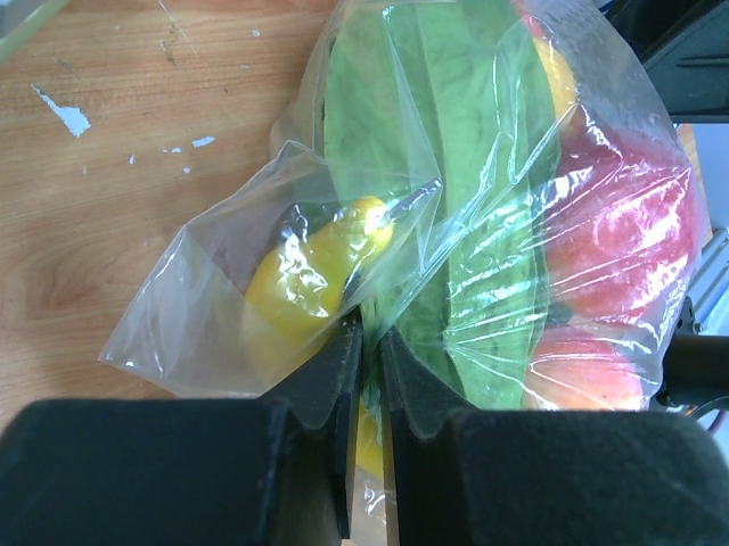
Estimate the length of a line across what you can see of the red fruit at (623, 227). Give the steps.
Physical size: about 7.5 cm
Opposite edges: (602, 320), (644, 137)
Size in pixels = sqrt((644 - 602)^2 + (320 - 137)^2) = 188 px
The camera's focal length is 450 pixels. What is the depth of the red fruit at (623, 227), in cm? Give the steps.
Depth = focal length * physical size / size in pixels = 450 * 7.5 / 188 = 18.0 cm
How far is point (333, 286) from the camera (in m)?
0.140
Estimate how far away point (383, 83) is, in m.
0.154
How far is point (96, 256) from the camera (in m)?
0.143
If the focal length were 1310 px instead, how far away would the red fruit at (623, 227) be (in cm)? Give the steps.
Depth = focal length * physical size / size in pixels = 1310 * 7.5 / 188 = 52.3 cm
